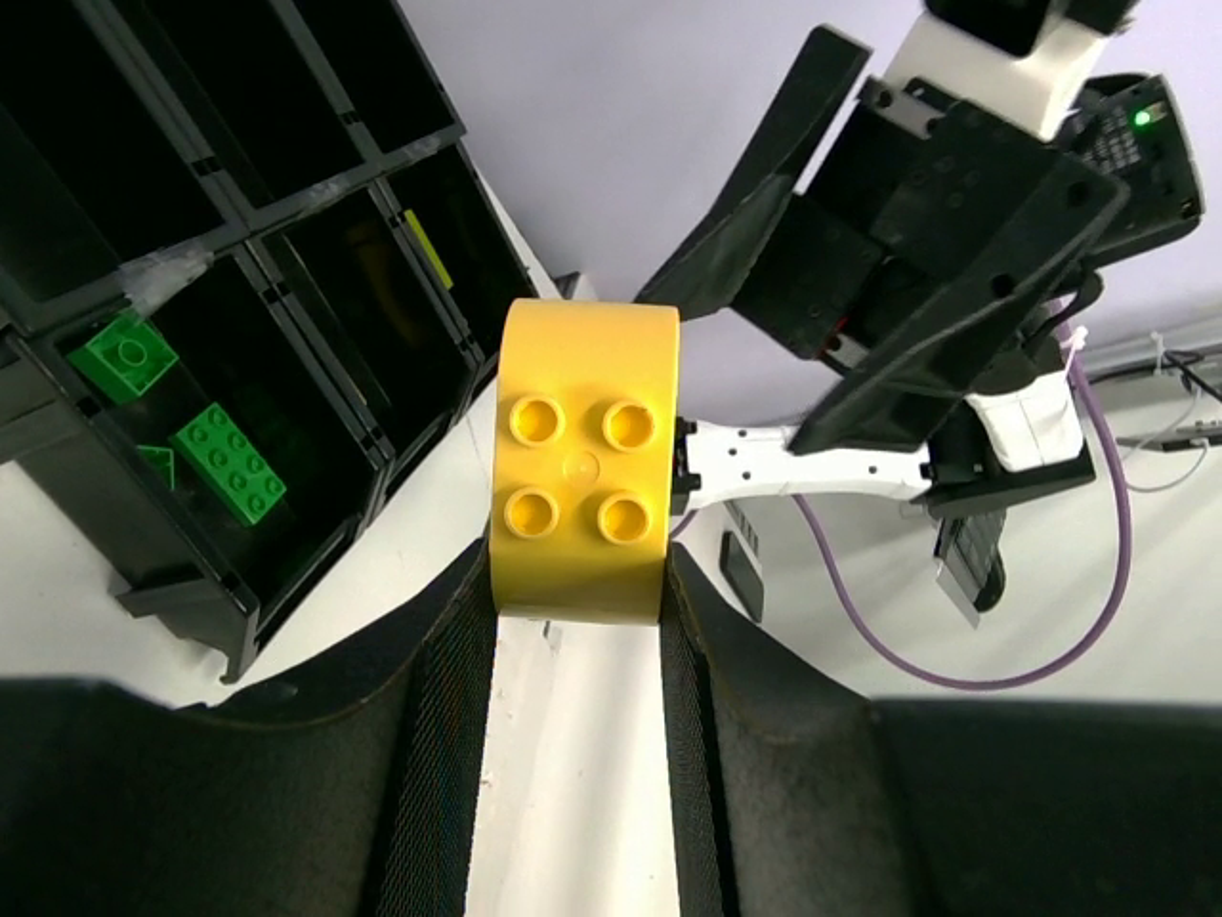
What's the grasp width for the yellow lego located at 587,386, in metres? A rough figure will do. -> 0.03 metres
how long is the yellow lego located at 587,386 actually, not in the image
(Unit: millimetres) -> 57 millimetres
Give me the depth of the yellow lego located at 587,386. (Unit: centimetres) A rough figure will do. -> 13 centimetres
